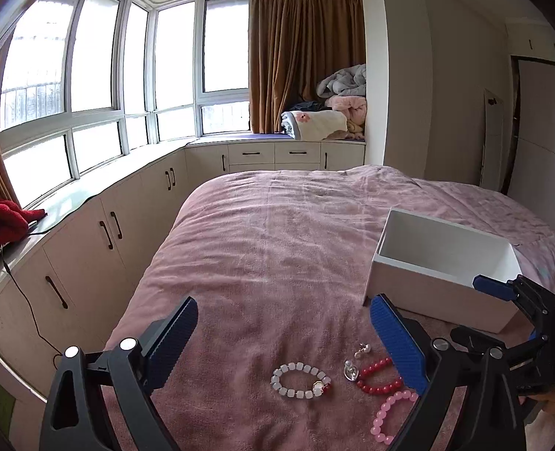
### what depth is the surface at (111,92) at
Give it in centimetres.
Looks like 130.1 centimetres.

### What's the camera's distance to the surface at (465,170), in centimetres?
149.6 centimetres, roughly.

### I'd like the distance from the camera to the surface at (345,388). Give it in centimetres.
21.8 centimetres or so.

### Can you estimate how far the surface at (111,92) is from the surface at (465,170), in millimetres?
I'd say 3188 millimetres.

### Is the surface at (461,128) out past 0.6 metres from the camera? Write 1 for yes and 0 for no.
1

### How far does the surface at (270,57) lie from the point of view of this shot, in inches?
65.9 inches or so.

